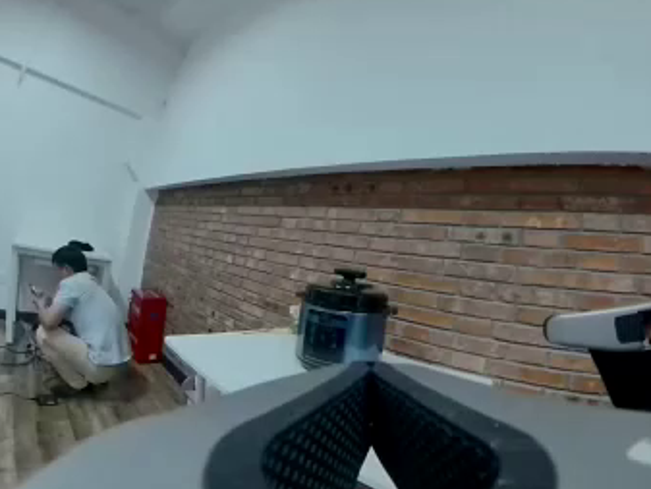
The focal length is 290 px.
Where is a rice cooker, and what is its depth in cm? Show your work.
Position in the image: (342, 317)
Opposite edges: (300, 316), (385, 323)
Span in pixels = √((385 − 300)² + (323 − 316)²) = 85 px
Actual span ≈ 22.6 cm
Distance = focal length × actual span ÷ span in pixels = 290 × 22.6 ÷ 85 = 77.1 cm
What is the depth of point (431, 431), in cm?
7.4
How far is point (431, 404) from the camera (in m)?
0.077
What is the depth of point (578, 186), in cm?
79.1
